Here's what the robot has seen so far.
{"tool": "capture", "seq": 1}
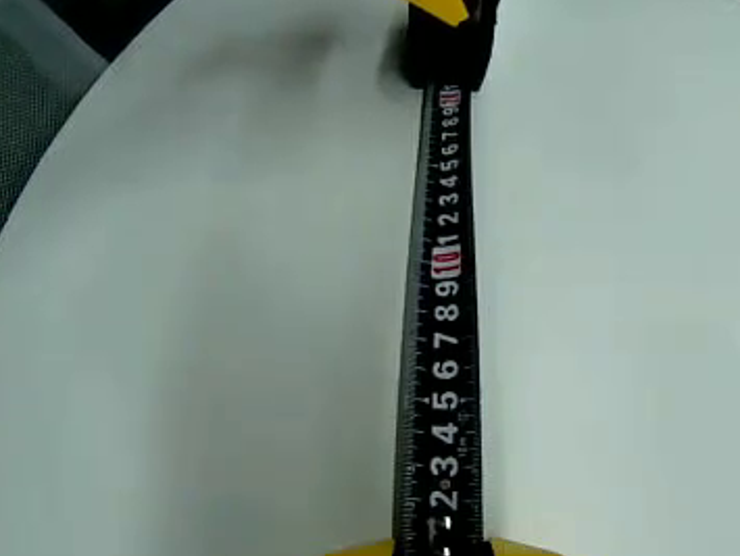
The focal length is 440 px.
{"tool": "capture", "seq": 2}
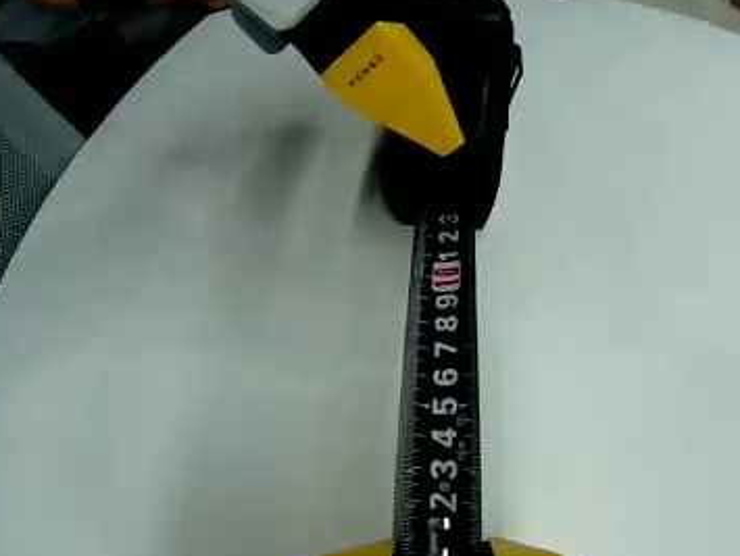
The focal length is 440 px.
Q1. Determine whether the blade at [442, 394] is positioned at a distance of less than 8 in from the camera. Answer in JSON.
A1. {"result": true}

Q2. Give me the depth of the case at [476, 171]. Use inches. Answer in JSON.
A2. {"result_in": 6.2}

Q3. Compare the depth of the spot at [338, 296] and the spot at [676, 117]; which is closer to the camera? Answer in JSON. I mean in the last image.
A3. {"result": "spot at [338, 296]"}

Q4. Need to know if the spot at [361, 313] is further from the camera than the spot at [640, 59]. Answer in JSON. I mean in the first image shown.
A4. {"result": false}

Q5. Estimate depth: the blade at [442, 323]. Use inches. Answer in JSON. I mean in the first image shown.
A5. {"result_in": 5.3}

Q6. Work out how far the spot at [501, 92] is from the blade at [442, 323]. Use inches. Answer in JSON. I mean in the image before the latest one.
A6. {"result_in": 5.9}

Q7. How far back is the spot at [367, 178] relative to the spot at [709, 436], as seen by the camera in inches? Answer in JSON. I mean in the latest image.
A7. {"result_in": 3.8}

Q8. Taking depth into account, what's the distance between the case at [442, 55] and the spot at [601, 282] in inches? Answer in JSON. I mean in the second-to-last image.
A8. {"result_in": 5.3}

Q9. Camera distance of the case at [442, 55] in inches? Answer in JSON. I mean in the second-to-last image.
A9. {"result_in": 7.9}

